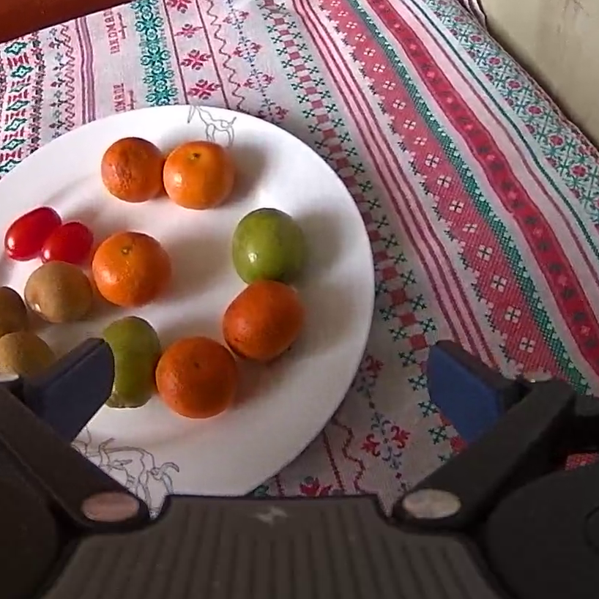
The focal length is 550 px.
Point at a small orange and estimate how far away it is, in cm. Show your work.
Location: (198, 170)
Endpoints: (163, 175), (234, 175)
Span in pixels = 234 - 163 = 71 px
Physical span: about 3.2 cm
Depth = focal length * physical span / span in pixels = 550 * 3.2 / 71 = 24.8 cm
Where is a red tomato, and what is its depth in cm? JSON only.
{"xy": [31, 230], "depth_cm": 23.7}
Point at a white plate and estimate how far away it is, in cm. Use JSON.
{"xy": [149, 448], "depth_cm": 18.7}
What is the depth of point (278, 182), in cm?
25.0
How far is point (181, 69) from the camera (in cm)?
32.2
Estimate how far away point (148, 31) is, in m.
0.343
